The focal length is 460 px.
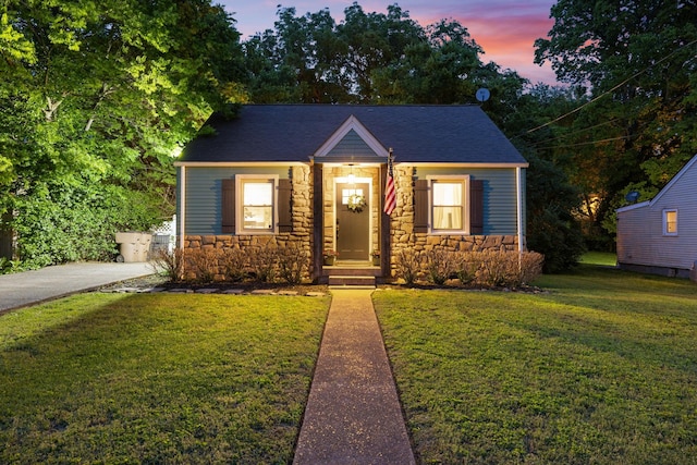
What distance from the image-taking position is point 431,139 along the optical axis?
1238 cm

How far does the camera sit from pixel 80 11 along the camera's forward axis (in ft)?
32.8

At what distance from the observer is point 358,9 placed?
104 ft

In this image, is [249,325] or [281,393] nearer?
[281,393]

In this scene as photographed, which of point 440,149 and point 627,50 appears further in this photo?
point 627,50

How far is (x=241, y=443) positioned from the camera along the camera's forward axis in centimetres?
296

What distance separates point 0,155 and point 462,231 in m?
10.7

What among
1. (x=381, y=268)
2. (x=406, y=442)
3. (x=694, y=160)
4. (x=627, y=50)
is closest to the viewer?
(x=406, y=442)

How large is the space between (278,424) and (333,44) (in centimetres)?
3063

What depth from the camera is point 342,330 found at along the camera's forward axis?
6086 mm

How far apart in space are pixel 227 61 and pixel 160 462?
50.6 ft

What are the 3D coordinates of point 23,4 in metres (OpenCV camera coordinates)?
(-7.41, -5.19, 10.42)

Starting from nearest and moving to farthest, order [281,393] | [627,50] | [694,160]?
[281,393]
[694,160]
[627,50]

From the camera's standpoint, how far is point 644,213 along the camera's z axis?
1834 centimetres

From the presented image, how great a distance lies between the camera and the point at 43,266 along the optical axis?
1294 centimetres

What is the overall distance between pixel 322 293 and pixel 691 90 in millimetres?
22964

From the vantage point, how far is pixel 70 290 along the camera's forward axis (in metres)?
8.84

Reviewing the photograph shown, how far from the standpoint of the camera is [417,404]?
3586 mm

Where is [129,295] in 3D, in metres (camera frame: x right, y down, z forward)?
(-4.10, 1.18, 8.54)

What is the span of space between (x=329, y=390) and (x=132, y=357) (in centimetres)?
224

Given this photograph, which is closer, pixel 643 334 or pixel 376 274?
pixel 643 334

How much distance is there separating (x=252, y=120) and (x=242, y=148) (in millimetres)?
2017

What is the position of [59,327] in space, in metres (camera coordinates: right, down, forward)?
(-3.81, 1.25, 6.03)
